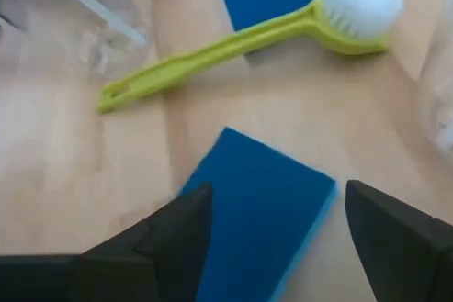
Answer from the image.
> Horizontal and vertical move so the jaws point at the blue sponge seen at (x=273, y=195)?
left: 2 millimetres, then down: 13 millimetres
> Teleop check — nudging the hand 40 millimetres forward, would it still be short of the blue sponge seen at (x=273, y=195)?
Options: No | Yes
No
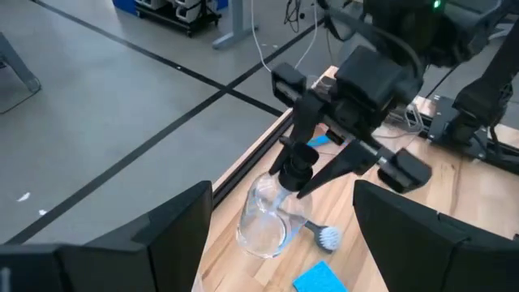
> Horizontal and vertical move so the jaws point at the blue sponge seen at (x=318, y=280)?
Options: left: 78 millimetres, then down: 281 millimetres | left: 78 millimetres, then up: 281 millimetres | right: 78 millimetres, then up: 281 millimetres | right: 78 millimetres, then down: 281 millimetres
right: 78 millimetres, then down: 281 millimetres
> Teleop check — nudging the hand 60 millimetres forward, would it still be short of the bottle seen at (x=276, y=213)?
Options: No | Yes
Yes
